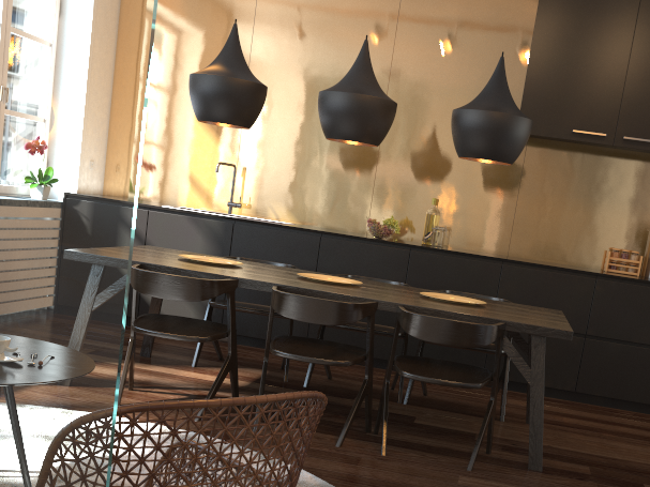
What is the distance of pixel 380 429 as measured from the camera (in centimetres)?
474

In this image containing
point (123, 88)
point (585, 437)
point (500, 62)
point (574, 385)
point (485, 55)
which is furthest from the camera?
point (485, 55)

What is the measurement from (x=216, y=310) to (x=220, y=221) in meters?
0.63

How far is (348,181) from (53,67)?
637 cm

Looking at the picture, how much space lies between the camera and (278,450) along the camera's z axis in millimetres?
1912

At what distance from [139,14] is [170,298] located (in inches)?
139

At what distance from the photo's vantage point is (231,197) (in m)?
7.33

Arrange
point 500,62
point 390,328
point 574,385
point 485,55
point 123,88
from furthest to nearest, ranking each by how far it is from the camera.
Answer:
point 485,55 > point 574,385 > point 390,328 > point 500,62 > point 123,88

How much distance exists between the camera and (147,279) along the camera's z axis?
440cm

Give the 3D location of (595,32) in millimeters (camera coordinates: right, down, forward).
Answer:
(1796, -1382, 6470)

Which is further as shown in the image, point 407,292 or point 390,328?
point 390,328

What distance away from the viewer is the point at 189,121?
7.53 meters

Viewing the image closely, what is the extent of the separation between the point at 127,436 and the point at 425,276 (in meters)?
4.95

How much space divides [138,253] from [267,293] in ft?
5.47

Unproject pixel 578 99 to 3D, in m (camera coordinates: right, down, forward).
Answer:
(1.70, -0.96, 6.50)

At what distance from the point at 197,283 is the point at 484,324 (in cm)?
131

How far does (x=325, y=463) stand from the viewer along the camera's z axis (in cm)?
397

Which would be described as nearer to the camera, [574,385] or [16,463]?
[16,463]

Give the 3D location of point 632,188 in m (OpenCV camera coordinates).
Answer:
(2.22, -0.39, 6.89)

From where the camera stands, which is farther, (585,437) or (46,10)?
(585,437)

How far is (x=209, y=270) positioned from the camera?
15.6ft

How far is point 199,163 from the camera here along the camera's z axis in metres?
7.52

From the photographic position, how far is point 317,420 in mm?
2050
